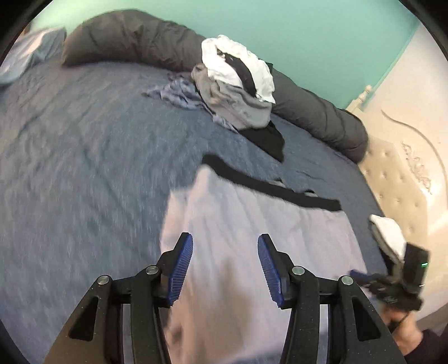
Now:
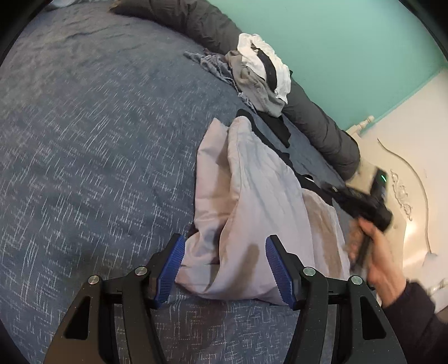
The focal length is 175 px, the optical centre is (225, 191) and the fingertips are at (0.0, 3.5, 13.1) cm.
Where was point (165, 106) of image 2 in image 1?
[120, 196]
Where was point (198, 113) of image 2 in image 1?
[159, 182]
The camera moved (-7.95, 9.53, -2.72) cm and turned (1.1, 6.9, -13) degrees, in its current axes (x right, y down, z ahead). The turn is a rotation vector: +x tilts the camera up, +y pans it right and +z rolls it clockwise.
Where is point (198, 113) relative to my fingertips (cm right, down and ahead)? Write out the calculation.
Same point in image 1: (159, 182)
Lens distortion: small
Without the rotation = (159, 182) rotated by (-1.1, -6.9, 13) degrees = (138, 167)
Shift in x = 138 - 198 = -60 px
Pixels from centre = 138 - 225 = -87 px
Depth = (focal length × move right - pixels from centre × move ahead) / shift = (175 × (-7.95) - (-87) × (-2.72)) / (-60) = (-1391.25 - 236.64) / (-60) = -1627.89 / (-60) = 27.1 cm
Right of the camera ≈ -4.5 cm
Down from the camera ≈ -13.2 cm
From the fingertips = (right, down, depth) - fingertips = (-4.5, -13.2, 27.1) - (0.0, 3.5, 13.1) = (-4.5, -16.7, 14.0) cm
Between the fingers? no
